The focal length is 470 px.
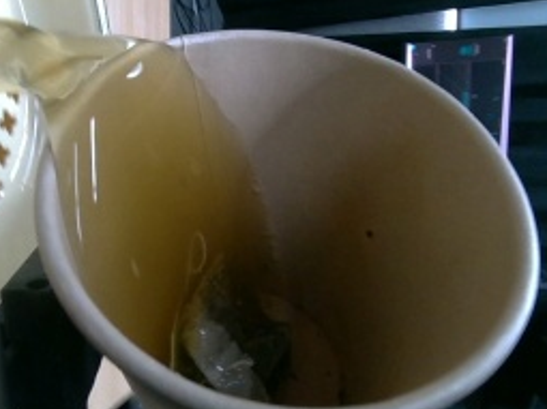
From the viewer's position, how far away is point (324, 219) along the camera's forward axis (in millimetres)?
127

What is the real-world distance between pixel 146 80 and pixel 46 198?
0.110 feet

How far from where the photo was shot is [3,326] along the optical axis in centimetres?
6.5

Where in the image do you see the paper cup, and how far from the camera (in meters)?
(365, 221), 0.112 meters

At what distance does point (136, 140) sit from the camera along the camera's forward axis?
0.088 metres

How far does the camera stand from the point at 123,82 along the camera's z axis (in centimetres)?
8.0

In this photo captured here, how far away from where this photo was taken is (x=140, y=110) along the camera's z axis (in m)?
0.086

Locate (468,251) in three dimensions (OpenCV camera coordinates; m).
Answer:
(0.032, 0.008, 0.082)

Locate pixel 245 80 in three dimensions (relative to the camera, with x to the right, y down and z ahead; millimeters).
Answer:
(-6, -26, 98)

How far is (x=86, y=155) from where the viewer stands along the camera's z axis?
7.5 centimetres

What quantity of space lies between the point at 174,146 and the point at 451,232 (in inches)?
2.24

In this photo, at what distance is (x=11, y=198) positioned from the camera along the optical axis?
14.5 cm

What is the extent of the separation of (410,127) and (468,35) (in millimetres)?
1954

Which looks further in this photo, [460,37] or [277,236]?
[460,37]

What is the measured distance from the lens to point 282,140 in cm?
11.6

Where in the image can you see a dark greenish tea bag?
[230,337]

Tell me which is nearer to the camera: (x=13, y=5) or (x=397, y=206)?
(x=397, y=206)

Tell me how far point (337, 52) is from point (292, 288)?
83mm

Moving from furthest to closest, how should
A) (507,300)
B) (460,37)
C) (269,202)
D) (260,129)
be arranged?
(460,37) > (269,202) > (260,129) > (507,300)
